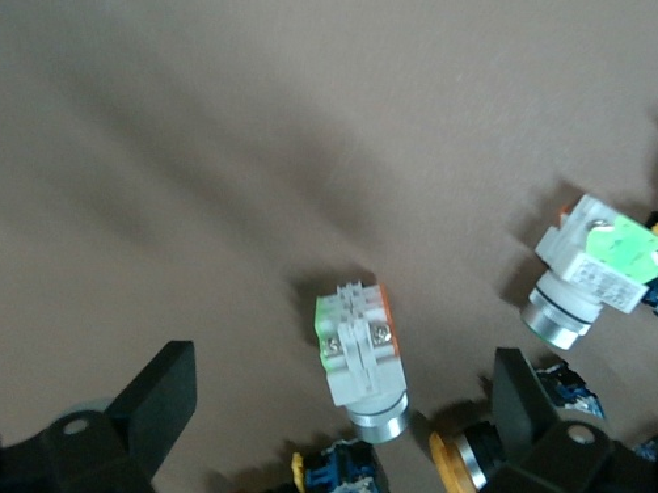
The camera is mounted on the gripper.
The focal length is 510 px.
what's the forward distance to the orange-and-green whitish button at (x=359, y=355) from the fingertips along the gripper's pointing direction 1.2in
